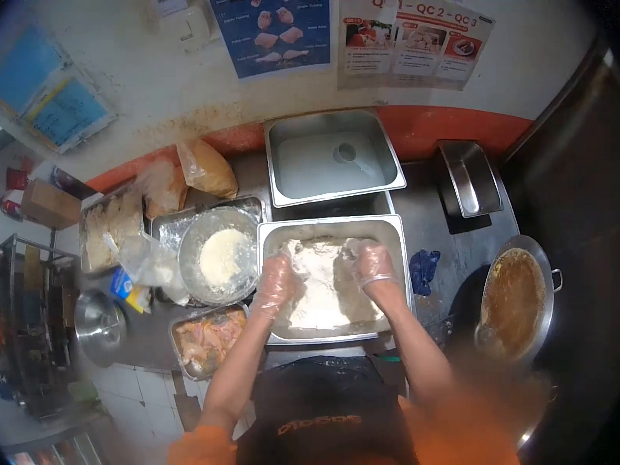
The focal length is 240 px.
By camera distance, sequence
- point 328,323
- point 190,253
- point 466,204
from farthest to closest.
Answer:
point 466,204
point 190,253
point 328,323

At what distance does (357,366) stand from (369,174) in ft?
1.615

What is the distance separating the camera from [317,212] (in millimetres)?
725

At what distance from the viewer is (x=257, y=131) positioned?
0.637 meters

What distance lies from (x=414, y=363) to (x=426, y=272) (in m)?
0.492

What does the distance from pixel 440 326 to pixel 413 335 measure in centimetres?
48.7

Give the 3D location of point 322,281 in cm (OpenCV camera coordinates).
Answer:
(3.2, 12.5, 59.4)

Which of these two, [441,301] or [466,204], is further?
[466,204]

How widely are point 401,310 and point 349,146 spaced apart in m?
0.455

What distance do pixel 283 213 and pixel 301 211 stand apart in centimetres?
5.4

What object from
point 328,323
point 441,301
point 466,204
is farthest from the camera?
point 466,204

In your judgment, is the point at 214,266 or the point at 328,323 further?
the point at 214,266

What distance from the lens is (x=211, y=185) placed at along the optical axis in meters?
0.600

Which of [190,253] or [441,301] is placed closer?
[190,253]

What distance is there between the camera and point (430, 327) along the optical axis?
2.252 ft

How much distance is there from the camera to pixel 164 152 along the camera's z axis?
57.4 centimetres

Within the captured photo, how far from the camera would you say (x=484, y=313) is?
1.803 feet

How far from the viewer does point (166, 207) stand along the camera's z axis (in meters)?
0.623

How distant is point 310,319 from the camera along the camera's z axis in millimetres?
543

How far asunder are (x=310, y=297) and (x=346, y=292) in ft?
0.295

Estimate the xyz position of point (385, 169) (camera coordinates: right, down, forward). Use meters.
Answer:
(0.216, -0.176, 0.632)

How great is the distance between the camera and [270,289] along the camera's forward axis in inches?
16.11

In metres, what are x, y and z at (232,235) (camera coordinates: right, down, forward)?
(-0.219, 0.008, 0.645)
